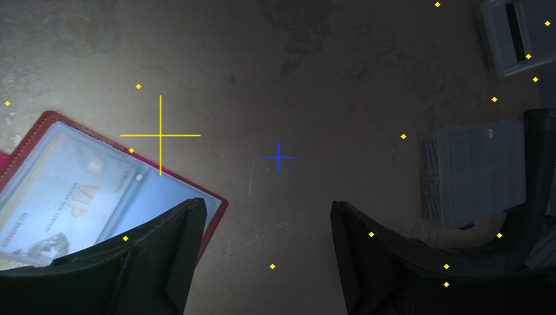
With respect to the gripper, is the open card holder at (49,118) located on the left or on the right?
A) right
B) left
B
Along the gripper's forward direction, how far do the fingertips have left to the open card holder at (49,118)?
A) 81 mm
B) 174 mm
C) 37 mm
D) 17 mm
A
